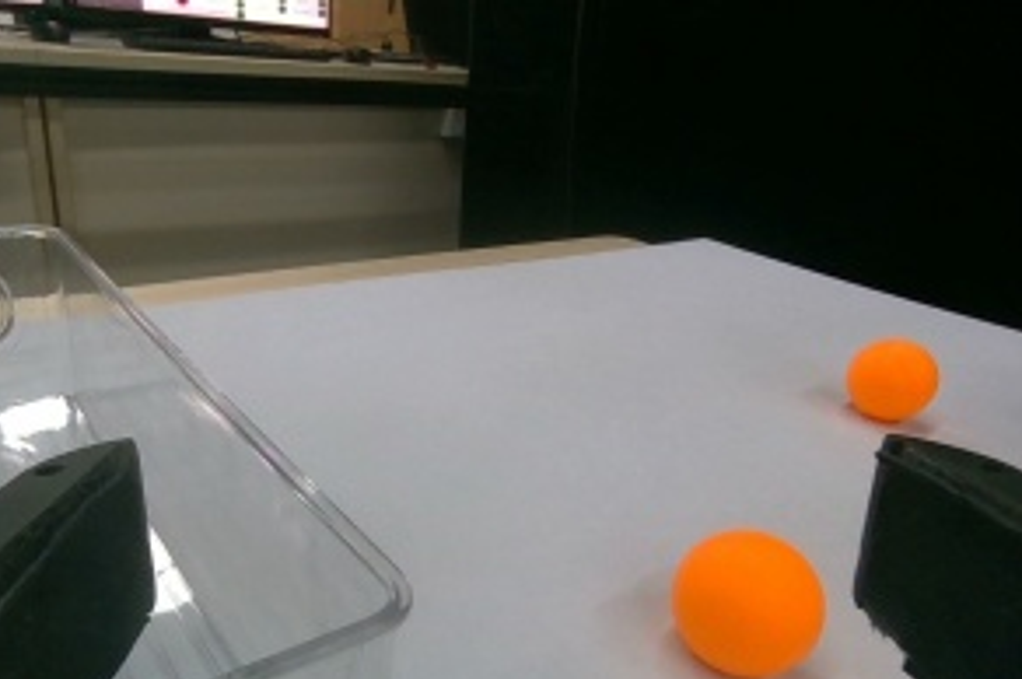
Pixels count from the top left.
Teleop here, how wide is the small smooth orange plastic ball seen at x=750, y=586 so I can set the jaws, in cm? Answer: 3.9
